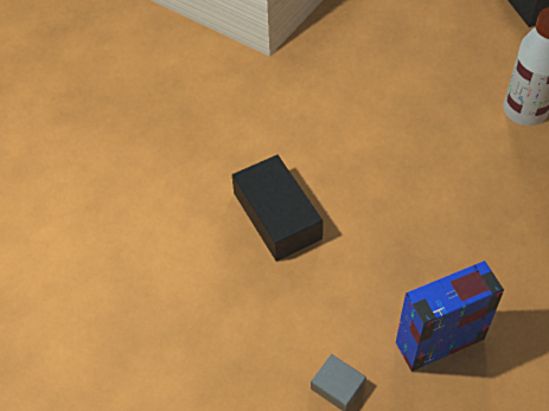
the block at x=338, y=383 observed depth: 648 mm
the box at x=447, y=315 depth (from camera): 602 mm
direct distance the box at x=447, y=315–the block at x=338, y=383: 107 mm
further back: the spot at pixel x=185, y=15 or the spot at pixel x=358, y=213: the spot at pixel x=185, y=15
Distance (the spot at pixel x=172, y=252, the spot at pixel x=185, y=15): 310 mm
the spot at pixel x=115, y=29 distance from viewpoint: 906 mm
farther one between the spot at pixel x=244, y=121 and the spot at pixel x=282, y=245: the spot at pixel x=244, y=121
